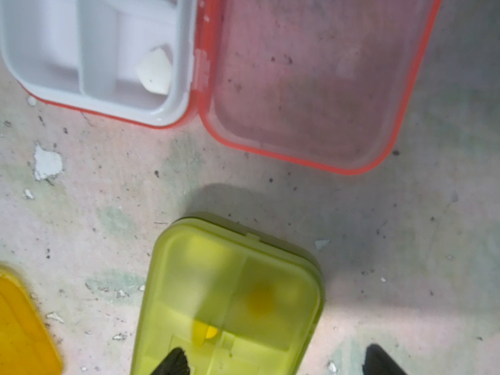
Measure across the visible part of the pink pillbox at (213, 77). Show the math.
Physical span ~ 14.1 cm
Endpoints: (16, 77), (415, 77)
Span in the image = 415 - 16 = 399 px
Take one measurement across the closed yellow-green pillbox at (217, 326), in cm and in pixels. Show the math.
Physical span ~ 7.0 cm
Endpoints: (140, 310), (307, 346)
Span in the image = sqrt((307 - 140)**2 + (346 - 310)**2) = 171 px
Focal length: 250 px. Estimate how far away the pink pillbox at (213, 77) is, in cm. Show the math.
Depth = focal length * physical span / span in the image = 250 * 14.1 / 399 = 8.8 cm
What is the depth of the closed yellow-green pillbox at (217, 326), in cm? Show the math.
Depth = focal length * physical span / span in the image = 250 * 7.0 / 171 = 10.2 cm
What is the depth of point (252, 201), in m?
0.11
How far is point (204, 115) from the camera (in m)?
0.10
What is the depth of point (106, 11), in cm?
8.3
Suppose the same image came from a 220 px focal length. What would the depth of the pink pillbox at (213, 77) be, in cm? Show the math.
Depth = focal length * physical span / span in the image = 220 * 14.1 / 399 = 7.8 cm
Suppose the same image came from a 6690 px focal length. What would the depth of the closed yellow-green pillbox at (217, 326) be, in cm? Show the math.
Depth = focal length * physical span / span in the image = 6690 * 7.0 / 171 = 273.9 cm
